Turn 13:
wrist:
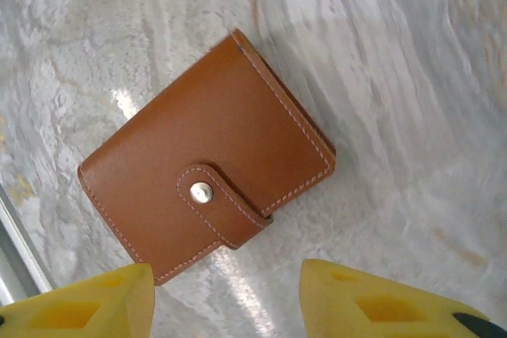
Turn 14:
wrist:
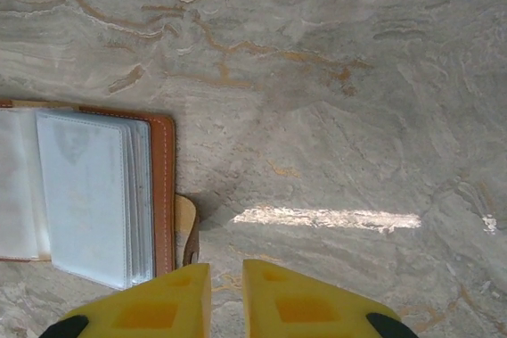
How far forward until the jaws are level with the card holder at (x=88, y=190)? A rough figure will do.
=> 9 centimeters
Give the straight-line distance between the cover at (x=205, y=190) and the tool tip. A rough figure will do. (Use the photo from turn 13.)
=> 6 centimeters
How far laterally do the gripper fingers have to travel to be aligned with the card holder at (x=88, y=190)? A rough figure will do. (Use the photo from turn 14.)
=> left by 7 centimeters
